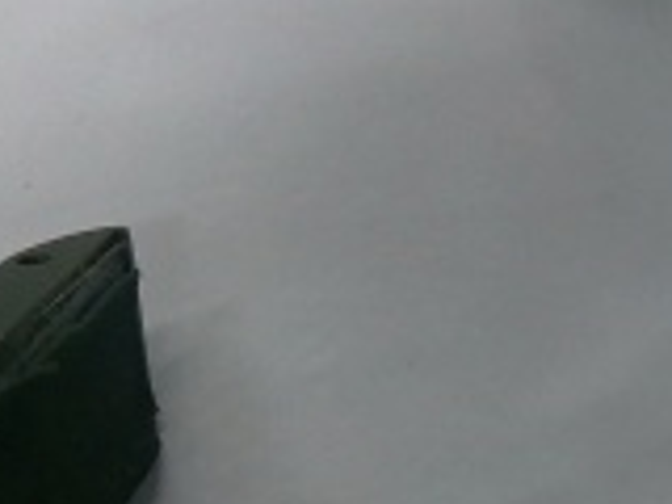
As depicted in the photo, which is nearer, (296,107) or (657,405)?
(657,405)

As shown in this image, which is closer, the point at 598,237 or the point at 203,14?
the point at 598,237

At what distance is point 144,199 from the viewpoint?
11.8cm

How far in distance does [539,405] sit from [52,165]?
0.068m

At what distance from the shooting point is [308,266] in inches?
4.41

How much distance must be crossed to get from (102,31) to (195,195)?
0.098 ft

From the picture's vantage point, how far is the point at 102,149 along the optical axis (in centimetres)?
12.2

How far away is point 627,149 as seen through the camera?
0.115 m

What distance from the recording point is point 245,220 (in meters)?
0.116

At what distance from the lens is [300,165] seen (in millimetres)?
118

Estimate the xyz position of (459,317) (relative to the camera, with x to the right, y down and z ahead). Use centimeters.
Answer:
(1.5, 0.8, 10.7)

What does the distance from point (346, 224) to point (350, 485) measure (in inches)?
1.27

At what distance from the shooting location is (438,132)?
0.119 m

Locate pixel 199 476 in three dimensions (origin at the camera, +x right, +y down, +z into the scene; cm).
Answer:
(-1.5, 2.5, 10.2)

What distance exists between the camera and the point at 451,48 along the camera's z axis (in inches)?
4.90

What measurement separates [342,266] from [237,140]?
2.3cm

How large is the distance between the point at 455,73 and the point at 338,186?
0.076ft

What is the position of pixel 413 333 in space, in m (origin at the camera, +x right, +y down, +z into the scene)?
(0.009, 0.010, 0.107)

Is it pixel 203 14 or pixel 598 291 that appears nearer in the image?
pixel 598 291

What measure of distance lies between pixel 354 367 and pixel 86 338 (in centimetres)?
3.3

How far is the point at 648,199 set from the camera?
0.111 m
